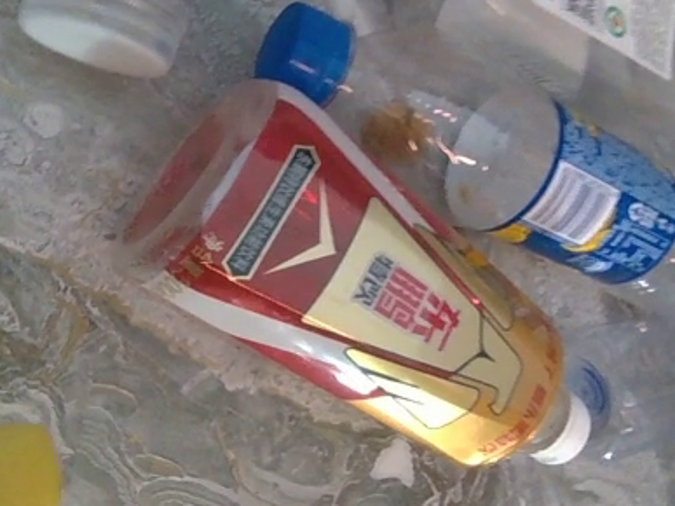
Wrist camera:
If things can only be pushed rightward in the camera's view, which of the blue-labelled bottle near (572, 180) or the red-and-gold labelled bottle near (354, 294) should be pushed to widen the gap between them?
the blue-labelled bottle

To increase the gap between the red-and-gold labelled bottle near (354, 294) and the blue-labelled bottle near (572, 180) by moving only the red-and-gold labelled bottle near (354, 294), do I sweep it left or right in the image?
left

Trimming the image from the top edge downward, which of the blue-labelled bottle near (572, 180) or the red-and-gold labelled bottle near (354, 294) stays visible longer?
the red-and-gold labelled bottle

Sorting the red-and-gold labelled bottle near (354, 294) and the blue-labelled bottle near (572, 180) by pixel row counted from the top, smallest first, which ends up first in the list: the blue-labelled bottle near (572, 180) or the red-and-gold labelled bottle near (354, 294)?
the blue-labelled bottle

